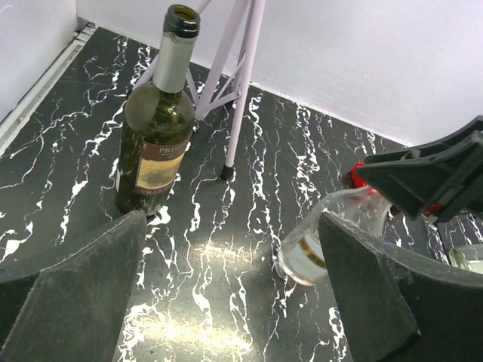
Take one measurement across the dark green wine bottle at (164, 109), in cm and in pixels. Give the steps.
True span ≈ 6.8 cm
Opposite edges: (125, 105), (193, 113)
Apparent span = √((193 − 125)² + (113 − 105)²) = 68 px
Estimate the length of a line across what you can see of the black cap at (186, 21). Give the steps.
True span ≈ 2.7 cm
Opposite edges: (164, 18), (199, 24)
Apparent span = √((199 − 164)² + (24 − 18)²) = 36 px
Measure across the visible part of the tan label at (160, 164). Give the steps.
True span ≈ 4.8 cm
Opposite edges: (139, 161), (178, 168)
Apparent span = √((178 − 139)² + (168 − 161)²) = 40 px
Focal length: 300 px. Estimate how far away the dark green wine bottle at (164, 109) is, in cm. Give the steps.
Depth = focal length × true span / apparent span = 300 × 6.8 / 68 = 30.0 cm
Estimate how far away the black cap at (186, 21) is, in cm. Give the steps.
Depth = focal length × true span / apparent span = 300 × 2.7 / 36 = 22.5 cm
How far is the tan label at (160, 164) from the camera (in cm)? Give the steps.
Depth = focal length × true span / apparent span = 300 × 4.8 / 40 = 36.0 cm
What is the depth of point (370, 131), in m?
0.815
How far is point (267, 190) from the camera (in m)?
0.556
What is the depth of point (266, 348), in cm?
39.7
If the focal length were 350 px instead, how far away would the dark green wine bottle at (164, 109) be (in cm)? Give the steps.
Depth = focal length × true span / apparent span = 350 × 6.8 / 68 = 35.0 cm
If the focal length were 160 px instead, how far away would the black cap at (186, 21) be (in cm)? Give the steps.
Depth = focal length × true span / apparent span = 160 × 2.7 / 36 = 12.0 cm
